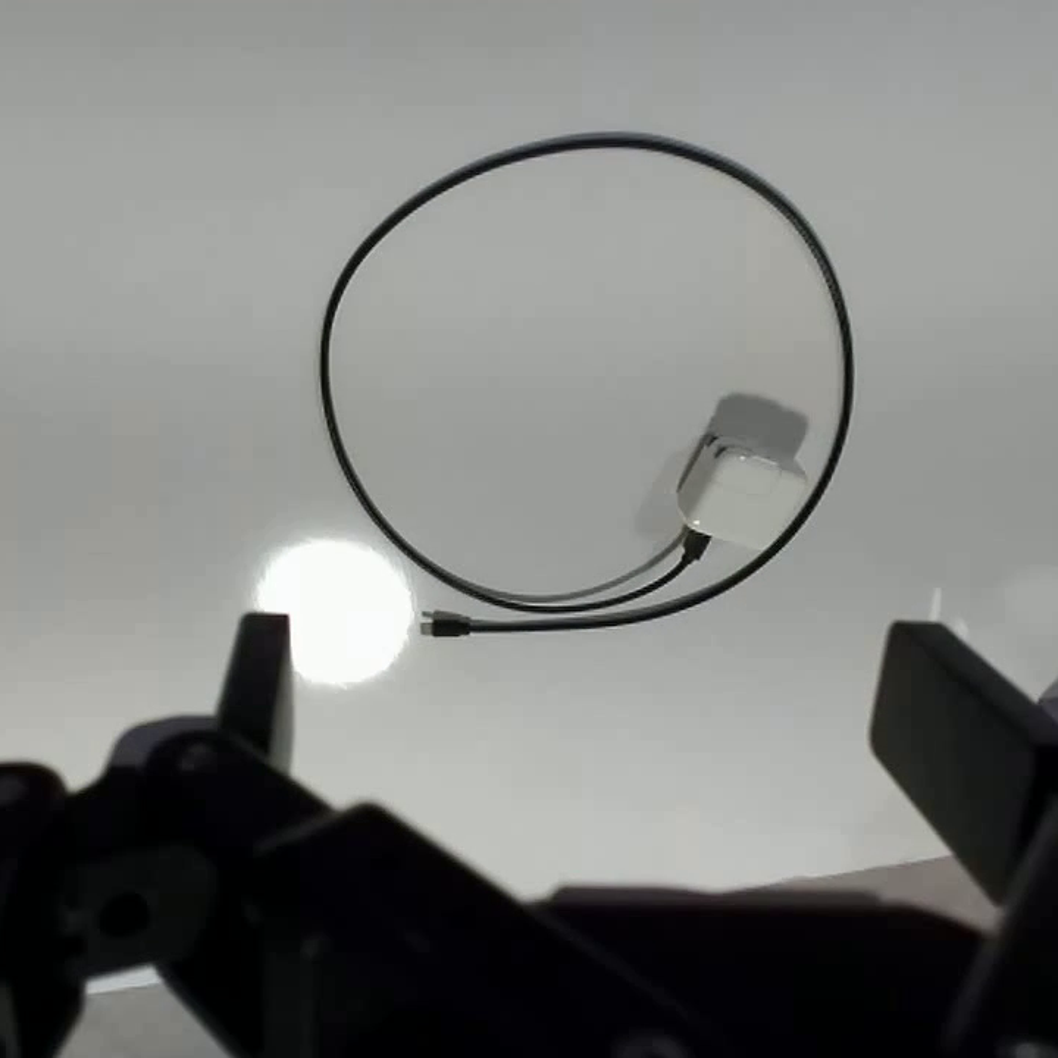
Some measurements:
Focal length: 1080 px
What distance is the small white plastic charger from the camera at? 505 millimeters.
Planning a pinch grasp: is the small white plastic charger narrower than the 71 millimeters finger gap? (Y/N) Y.
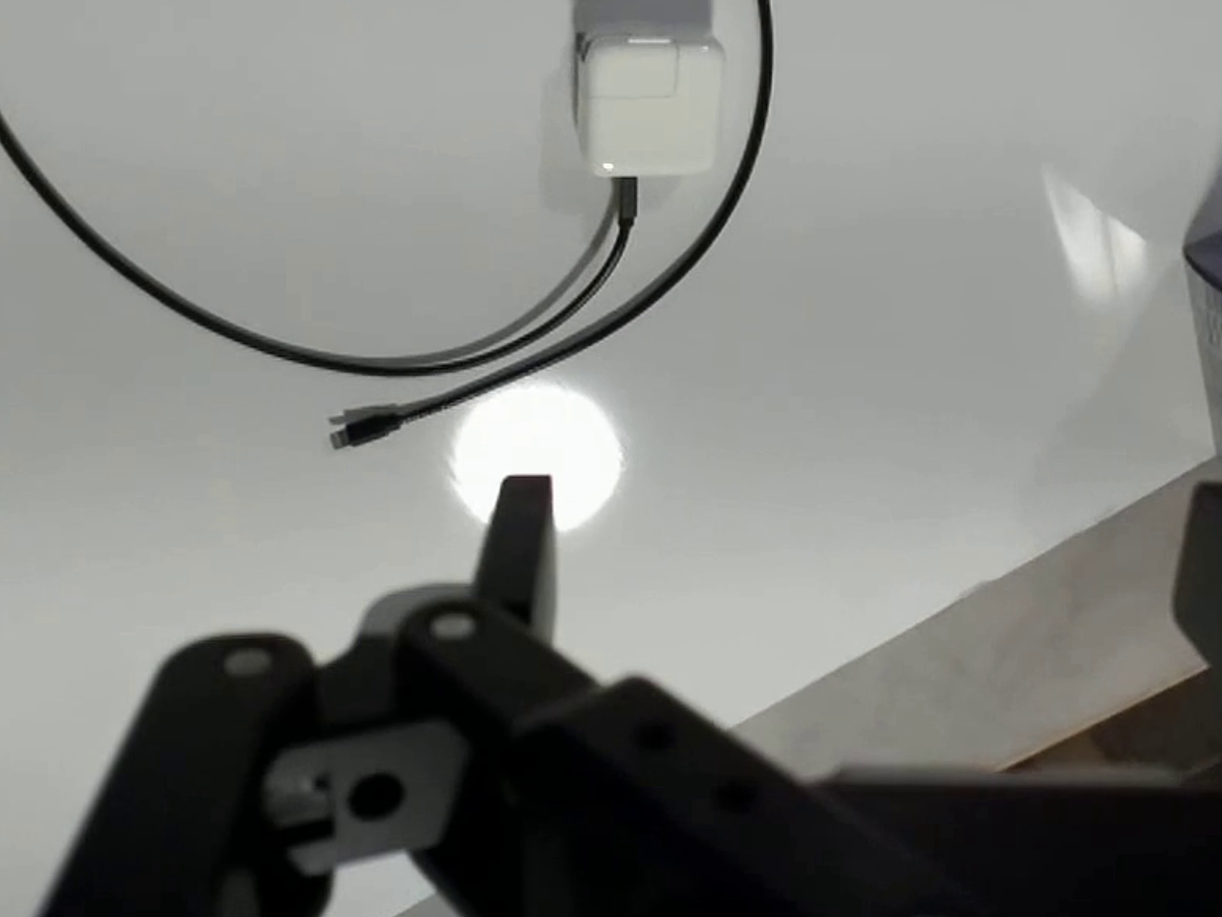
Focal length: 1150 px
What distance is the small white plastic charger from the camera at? 366 millimeters.
